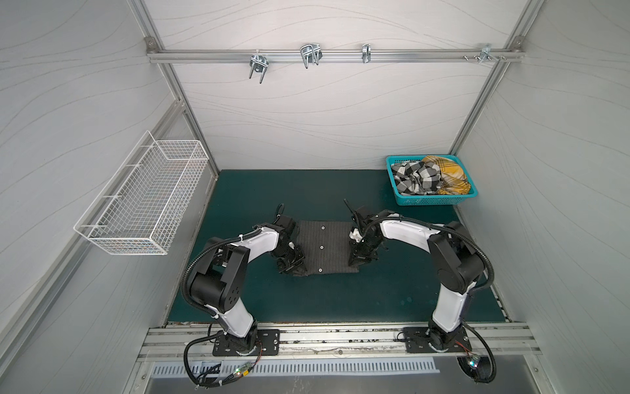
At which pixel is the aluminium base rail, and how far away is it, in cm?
(158, 342), 76.3 cm
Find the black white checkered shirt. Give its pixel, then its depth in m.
(411, 177), 1.120 m
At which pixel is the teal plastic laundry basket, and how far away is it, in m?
(447, 200), 1.059 m
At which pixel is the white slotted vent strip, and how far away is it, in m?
(173, 370), 0.707 m
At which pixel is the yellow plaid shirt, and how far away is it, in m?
(454, 181), 1.055 m
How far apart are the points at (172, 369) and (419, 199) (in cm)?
106.0
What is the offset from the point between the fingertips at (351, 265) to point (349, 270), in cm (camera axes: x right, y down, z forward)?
-1.0, 0.7, -2.8
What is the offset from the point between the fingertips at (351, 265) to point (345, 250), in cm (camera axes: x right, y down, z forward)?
-2.2, -5.1, 2.4
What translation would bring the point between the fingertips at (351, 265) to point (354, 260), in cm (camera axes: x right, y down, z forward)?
0.0, -4.4, -8.2
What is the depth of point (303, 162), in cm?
123.2
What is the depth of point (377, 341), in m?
0.765
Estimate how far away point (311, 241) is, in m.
0.947
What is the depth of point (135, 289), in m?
0.714
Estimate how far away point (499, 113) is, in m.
0.913
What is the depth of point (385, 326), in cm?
79.1
